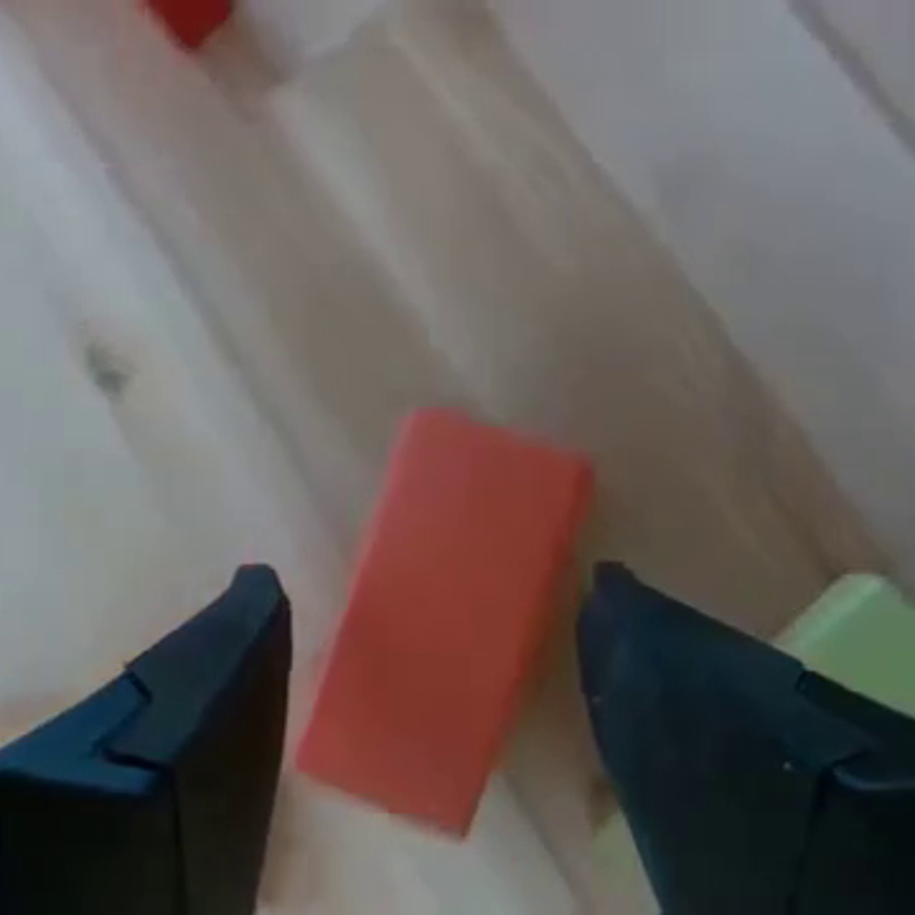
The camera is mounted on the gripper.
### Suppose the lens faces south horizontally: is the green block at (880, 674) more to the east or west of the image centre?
west

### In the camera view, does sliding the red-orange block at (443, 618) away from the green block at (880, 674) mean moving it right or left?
left

